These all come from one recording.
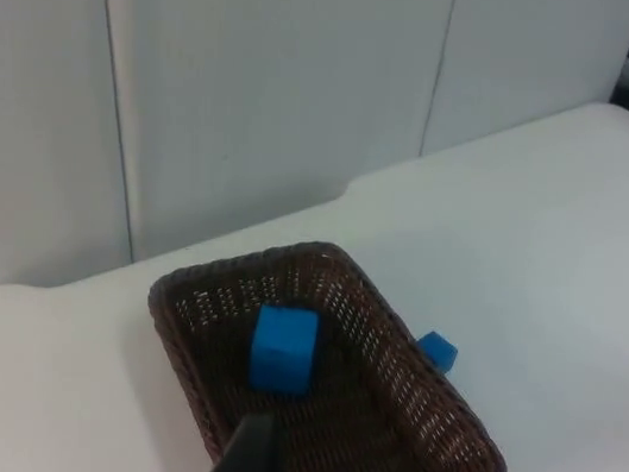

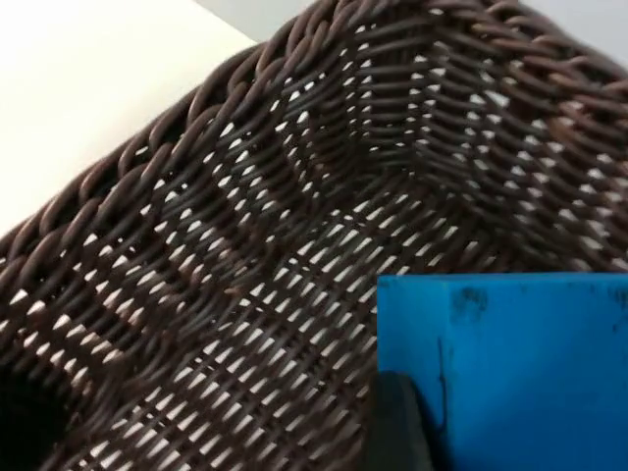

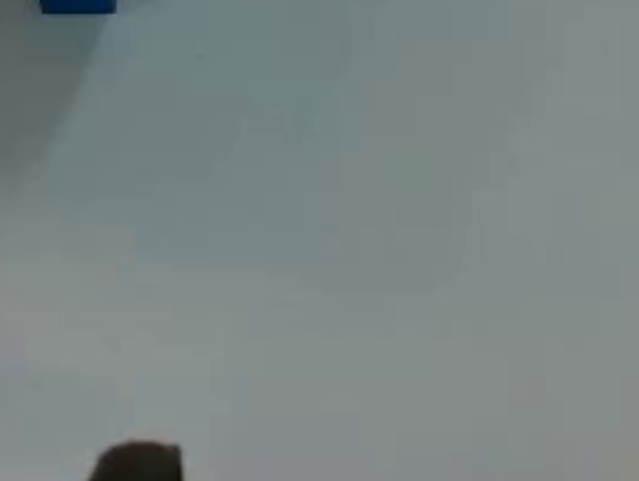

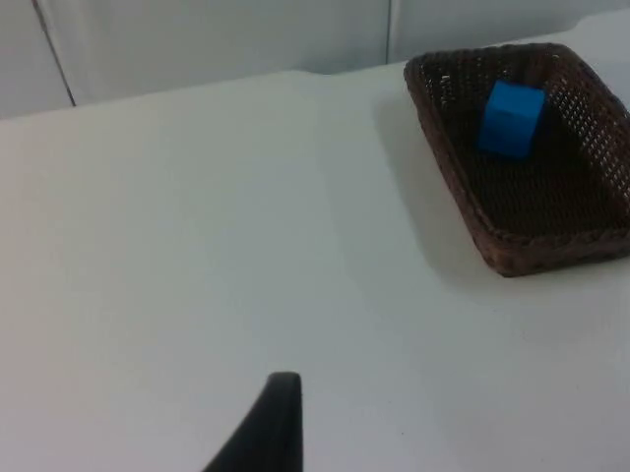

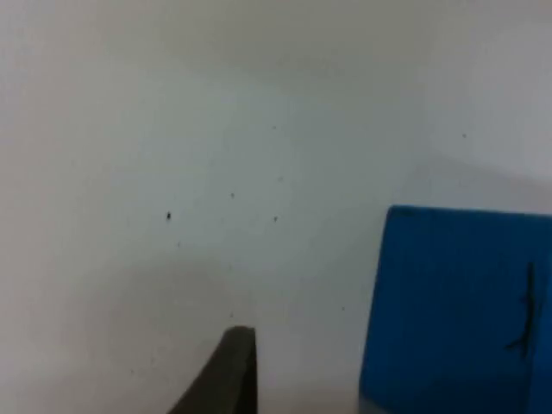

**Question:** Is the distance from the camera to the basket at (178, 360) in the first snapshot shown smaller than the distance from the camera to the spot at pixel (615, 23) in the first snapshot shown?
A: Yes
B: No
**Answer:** A

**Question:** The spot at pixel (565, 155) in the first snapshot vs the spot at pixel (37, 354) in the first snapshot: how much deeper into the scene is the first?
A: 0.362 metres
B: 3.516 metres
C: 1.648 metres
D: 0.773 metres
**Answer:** A

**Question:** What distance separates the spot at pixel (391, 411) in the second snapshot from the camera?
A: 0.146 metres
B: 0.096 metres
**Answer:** B

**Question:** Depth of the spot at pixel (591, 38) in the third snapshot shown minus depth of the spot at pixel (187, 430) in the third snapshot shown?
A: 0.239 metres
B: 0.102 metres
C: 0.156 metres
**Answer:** B

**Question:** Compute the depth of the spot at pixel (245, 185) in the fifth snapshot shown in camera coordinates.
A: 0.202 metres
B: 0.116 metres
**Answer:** B

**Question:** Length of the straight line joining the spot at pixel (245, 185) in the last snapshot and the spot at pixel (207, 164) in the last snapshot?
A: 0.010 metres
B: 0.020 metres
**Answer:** A

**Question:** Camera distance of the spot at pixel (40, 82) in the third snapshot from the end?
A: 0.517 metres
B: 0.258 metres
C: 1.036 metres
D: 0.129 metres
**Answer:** A

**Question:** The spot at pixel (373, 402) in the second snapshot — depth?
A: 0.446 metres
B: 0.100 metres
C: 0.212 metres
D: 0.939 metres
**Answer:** B

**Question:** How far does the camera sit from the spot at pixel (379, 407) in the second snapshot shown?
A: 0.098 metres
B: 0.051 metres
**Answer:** A

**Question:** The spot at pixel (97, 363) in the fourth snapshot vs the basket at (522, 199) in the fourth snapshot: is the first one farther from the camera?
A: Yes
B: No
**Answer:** B

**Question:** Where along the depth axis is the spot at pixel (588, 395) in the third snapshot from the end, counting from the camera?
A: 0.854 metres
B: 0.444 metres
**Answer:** B

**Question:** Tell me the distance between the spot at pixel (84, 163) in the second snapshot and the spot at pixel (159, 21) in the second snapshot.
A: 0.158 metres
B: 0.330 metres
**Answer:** A

